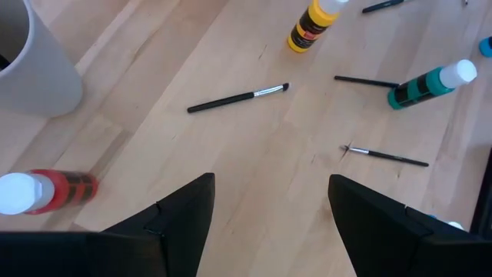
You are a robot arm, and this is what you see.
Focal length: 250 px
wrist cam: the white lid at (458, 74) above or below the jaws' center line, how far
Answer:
Go 3.2 cm up.
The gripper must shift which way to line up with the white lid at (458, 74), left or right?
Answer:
Hmm, right.
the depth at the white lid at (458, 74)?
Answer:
About 27.3 cm.
